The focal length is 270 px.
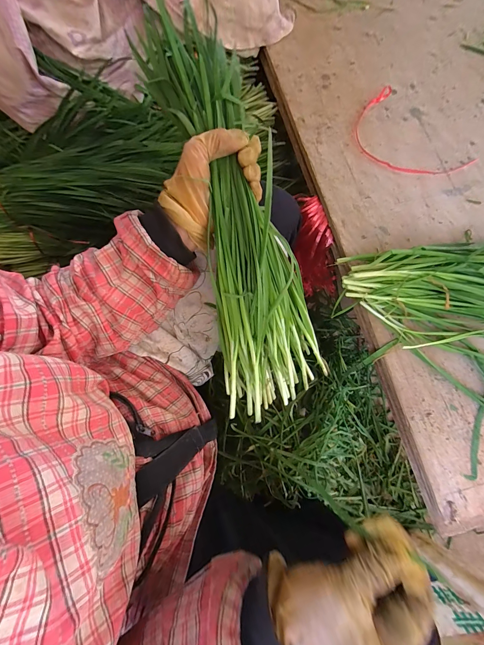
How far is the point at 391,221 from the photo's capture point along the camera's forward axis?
40.3 centimetres

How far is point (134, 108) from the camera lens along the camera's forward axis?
49.1cm

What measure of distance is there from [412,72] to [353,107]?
0.14 metres

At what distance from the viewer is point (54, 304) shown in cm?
26.7

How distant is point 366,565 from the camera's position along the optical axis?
18.5cm

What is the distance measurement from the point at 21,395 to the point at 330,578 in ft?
0.84

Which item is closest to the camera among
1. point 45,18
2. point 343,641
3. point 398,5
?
point 343,641

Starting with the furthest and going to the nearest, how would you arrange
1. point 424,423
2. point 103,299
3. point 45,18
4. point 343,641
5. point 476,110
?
1. point 476,110
2. point 45,18
3. point 424,423
4. point 103,299
5. point 343,641

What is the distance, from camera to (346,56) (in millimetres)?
489

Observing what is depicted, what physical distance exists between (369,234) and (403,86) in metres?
0.30

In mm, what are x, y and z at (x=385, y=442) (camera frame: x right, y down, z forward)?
(354, 297, 663)

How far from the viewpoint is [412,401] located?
338 millimetres

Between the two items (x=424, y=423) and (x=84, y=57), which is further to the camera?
(x=84, y=57)

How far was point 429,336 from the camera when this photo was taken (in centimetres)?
34.8

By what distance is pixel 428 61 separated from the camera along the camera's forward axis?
486 mm

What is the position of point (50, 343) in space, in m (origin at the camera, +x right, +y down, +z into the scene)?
(-0.180, 0.021, 0.257)

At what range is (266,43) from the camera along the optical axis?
49.6cm

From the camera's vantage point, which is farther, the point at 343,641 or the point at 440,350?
the point at 440,350

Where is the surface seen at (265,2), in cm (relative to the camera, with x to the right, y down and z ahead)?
(3.8, -51.9, 45.2)

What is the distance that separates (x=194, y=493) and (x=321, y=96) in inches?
24.90

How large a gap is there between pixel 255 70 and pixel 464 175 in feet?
1.41

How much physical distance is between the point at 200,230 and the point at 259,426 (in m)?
0.34
